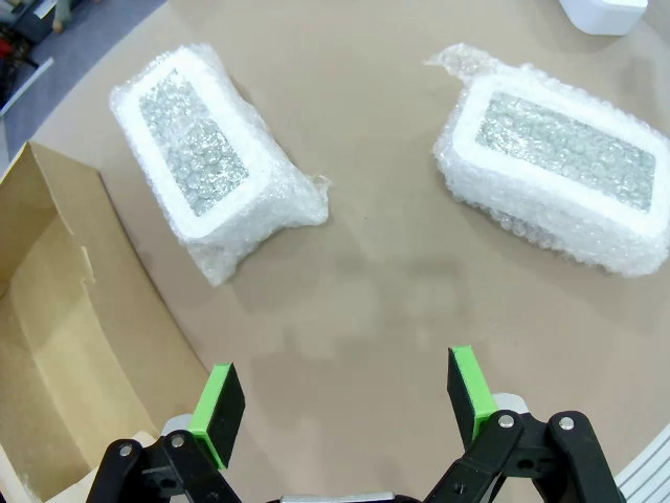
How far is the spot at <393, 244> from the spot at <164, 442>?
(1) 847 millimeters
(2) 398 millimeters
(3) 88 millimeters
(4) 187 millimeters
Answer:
4
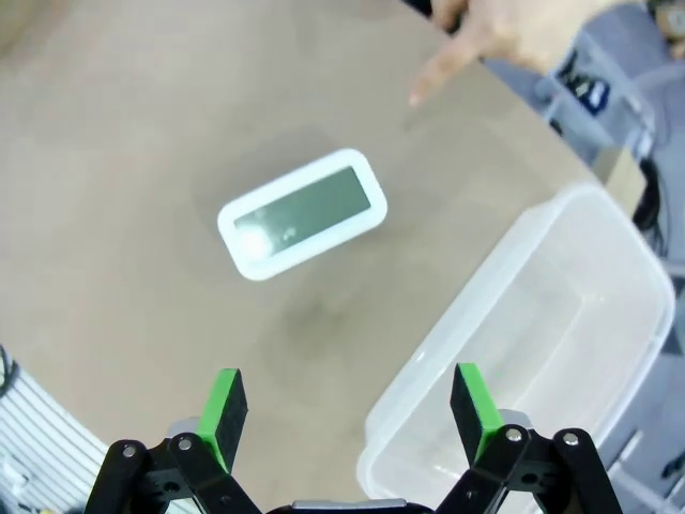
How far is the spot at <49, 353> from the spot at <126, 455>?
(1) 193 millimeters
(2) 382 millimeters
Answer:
2
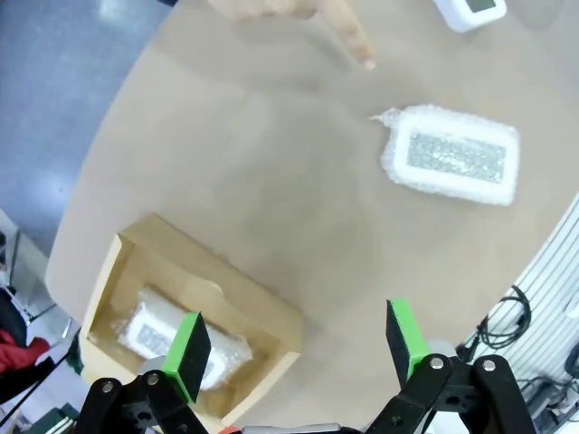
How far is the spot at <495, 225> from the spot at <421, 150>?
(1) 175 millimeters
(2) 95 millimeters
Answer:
1
